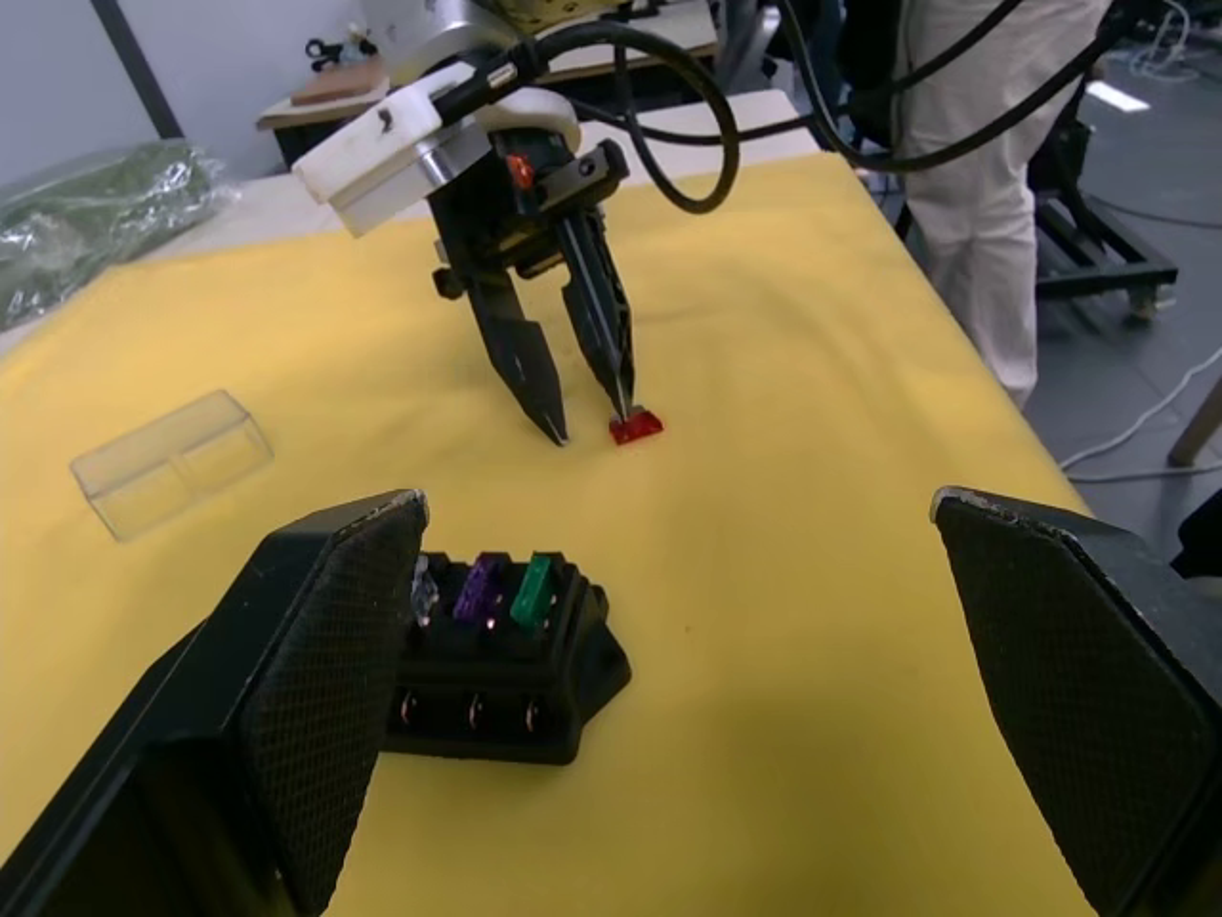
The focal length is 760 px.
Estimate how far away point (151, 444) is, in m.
0.303
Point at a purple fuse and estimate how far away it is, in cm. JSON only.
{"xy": [478, 600], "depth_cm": 18.3}
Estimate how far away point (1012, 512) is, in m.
0.085
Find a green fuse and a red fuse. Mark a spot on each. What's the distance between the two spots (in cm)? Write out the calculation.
Green fuse: at (531, 602), depth ≈ 17.8 cm
Red fuse: at (642, 421), depth ≈ 27.9 cm
Offset in the image plane ≈ 5.6 cm
Depth offset = 27.9 - 17.8 = 10.1 cm
Distance = sqrt(offset in the image plane^2 + depth offset^2) = sqrt(5.6^2 + 10.1^2) = 11.5 cm
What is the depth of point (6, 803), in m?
0.203
